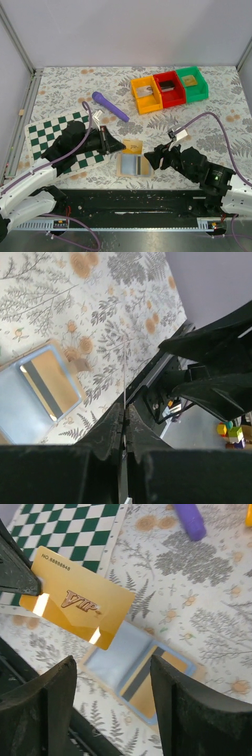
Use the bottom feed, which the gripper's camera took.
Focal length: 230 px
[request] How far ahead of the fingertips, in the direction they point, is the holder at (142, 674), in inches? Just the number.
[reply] 2.9
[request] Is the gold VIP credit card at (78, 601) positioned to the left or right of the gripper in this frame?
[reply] left
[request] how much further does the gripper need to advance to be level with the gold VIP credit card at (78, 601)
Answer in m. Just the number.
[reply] 0.053
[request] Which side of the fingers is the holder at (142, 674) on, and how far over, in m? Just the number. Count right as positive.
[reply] +0.039
